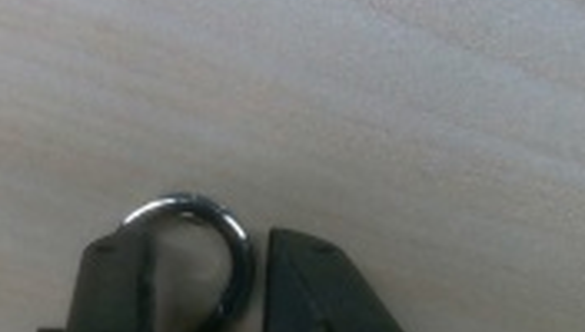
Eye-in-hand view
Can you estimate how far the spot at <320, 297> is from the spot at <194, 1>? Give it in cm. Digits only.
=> 5.2
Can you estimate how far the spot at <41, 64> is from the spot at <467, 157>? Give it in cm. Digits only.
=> 6.4
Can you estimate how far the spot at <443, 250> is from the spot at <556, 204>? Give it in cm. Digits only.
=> 1.6
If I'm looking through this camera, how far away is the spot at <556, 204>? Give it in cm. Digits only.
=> 11.0
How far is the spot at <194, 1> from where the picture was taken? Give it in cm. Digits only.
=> 10.8
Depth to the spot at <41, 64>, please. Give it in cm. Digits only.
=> 10.8
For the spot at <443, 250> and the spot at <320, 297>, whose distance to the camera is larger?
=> spot at <443, 250>
